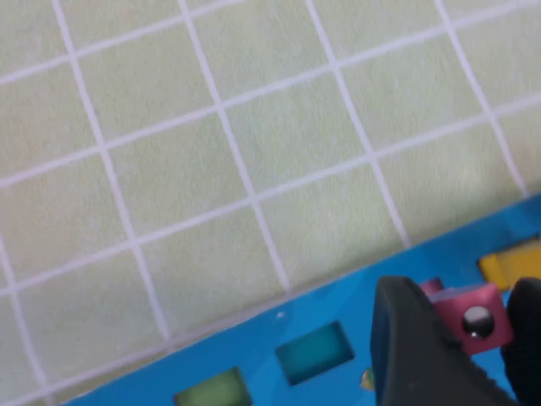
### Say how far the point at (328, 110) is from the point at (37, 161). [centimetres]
11.8 centimetres

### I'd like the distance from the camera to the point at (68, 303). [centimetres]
19.8 centimetres

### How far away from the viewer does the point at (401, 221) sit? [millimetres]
196 millimetres

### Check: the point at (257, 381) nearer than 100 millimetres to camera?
no

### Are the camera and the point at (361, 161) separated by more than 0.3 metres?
no

